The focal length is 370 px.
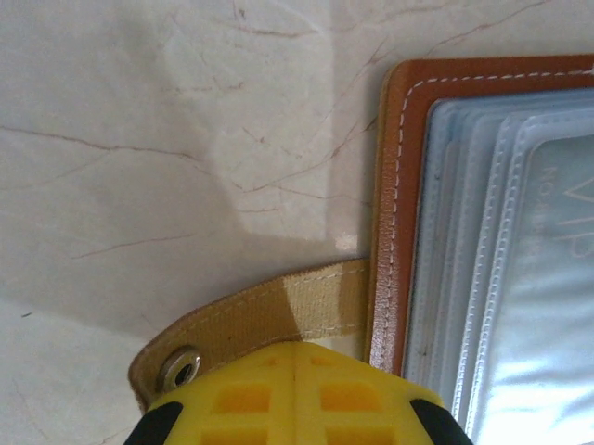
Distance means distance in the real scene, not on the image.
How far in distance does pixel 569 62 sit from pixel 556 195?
0.027 m

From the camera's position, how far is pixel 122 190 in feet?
0.226

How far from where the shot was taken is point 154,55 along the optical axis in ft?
0.200

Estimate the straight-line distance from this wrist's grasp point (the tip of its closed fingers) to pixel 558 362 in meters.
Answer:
0.070

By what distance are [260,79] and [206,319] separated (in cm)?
4.8

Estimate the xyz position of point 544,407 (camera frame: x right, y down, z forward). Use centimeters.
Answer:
(7.2, 5.2, 10.3)

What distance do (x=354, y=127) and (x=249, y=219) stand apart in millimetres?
28

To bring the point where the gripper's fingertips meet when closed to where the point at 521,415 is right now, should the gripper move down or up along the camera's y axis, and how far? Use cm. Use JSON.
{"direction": "down", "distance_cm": 1.9}

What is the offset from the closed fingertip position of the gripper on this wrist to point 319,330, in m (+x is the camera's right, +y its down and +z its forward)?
(0.006, -0.010, -0.005)

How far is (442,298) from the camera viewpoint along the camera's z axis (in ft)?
0.259

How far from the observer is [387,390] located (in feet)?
0.216

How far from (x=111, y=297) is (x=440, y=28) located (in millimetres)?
85

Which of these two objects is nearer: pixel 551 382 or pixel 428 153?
pixel 428 153

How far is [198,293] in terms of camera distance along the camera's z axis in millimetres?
81

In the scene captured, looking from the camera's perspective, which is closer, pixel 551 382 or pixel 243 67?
pixel 243 67

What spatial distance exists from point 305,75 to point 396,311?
0.179ft

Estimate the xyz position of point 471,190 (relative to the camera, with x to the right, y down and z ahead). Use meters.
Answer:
(0.034, -0.006, 0.068)

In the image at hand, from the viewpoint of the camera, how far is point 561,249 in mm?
79

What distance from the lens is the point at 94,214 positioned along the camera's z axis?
7.0 centimetres

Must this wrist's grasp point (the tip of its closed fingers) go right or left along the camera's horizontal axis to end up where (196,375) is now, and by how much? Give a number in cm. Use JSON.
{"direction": "left", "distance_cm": 2.1}

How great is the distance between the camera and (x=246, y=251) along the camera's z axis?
3.11 inches

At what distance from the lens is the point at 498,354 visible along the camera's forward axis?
8.8 cm

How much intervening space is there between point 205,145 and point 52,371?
0.207 feet

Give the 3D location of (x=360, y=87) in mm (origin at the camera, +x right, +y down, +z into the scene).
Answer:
(13, -26, 69)
